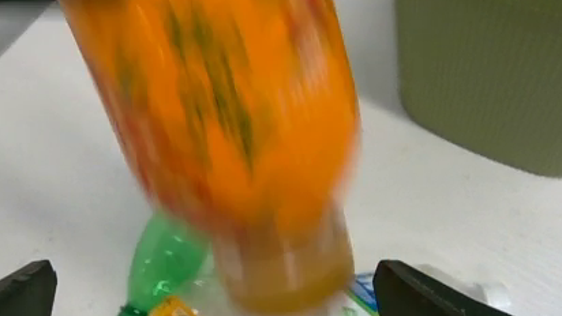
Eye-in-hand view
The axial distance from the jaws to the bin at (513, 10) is 0.215 metres.
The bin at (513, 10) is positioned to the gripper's right.
